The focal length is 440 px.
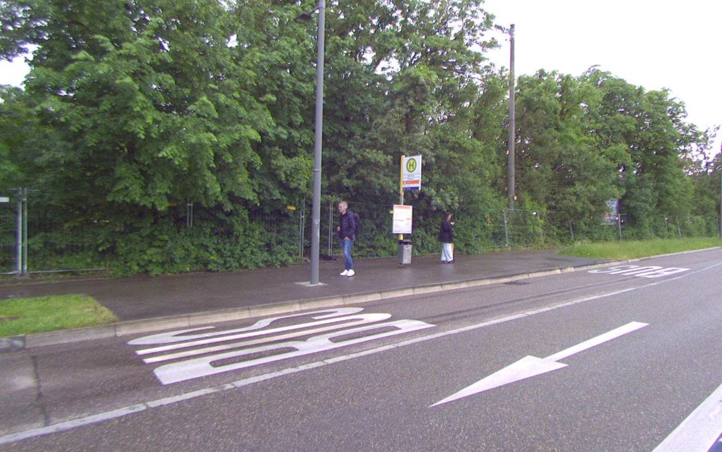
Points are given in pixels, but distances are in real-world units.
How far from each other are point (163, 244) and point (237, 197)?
2438 millimetres

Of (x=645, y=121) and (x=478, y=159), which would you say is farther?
(x=645, y=121)

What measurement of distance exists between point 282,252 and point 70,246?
208 inches

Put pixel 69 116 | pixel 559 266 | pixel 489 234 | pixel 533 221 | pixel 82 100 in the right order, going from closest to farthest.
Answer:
pixel 69 116 < pixel 82 100 < pixel 559 266 < pixel 489 234 < pixel 533 221

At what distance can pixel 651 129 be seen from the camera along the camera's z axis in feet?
107

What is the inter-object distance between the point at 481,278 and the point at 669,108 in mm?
32970

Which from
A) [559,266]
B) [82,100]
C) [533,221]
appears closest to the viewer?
[82,100]

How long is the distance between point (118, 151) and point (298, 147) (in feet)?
16.5

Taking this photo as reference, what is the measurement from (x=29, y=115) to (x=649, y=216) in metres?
36.8

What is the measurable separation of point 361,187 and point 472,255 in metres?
6.21

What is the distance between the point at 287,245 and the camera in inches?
551

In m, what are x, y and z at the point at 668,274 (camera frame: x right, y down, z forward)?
(9.54, 1.45, 13.36)

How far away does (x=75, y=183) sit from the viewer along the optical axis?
10.0 metres

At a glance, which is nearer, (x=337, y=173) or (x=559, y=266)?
(x=559, y=266)

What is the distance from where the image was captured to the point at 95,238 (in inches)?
427

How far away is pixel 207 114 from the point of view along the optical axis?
32.8 feet

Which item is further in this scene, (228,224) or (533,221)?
(533,221)

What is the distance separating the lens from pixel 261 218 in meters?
14.0

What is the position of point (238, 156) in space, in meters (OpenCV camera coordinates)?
(-3.17, -1.73, 11.61)

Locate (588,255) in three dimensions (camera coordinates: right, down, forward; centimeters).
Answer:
(971, 121, 1850)

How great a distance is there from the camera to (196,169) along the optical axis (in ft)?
33.4

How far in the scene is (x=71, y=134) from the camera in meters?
10.1

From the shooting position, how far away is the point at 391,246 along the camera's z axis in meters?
16.9
